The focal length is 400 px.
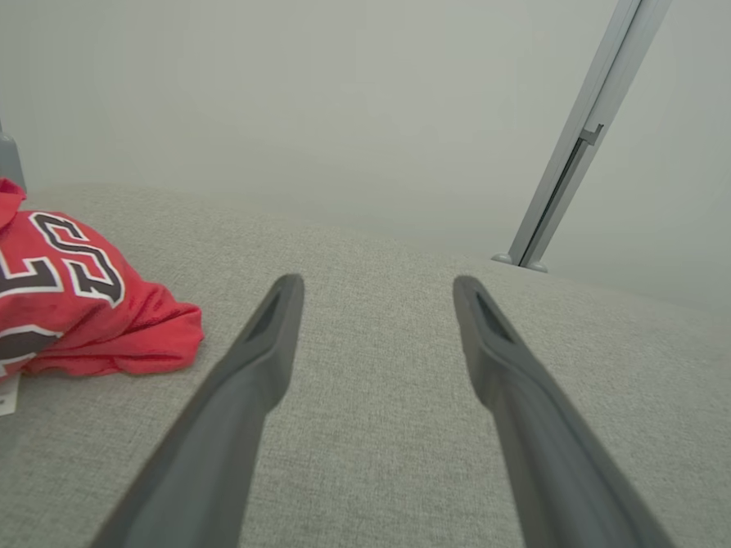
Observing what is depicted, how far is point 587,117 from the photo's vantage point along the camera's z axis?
24.03 inches

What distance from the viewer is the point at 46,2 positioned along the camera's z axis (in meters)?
0.622

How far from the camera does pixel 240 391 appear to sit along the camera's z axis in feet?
0.244

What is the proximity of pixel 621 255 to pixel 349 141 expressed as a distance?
542 mm

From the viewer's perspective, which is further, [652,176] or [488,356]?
[652,176]

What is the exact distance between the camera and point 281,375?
0.281 feet

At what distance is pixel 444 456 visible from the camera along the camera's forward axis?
214mm

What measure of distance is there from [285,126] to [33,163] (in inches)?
19.89

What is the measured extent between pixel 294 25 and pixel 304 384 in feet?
1.879

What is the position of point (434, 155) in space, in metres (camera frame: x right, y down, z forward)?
(0.117, -0.201, 0.672)

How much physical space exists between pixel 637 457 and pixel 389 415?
6.05 inches

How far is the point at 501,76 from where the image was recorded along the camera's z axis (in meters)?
0.596

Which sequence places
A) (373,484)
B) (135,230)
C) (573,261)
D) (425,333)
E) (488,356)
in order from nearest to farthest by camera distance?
(488,356) < (373,484) < (425,333) < (135,230) < (573,261)

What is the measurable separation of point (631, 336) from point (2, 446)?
1.427 feet

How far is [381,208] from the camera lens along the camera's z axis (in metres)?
0.733

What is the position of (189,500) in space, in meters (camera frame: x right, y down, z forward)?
(-0.025, 0.032, 0.058)

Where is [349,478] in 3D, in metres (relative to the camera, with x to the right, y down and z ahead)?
(-0.008, 0.098, 0.197)

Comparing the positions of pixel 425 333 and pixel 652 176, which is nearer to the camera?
pixel 425 333

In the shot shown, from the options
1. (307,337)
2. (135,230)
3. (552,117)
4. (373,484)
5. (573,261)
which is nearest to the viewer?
(373,484)

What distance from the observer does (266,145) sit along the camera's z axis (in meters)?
0.699

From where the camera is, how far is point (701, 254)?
0.695 metres

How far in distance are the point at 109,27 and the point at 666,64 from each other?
86.3cm

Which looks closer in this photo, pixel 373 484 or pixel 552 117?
pixel 373 484
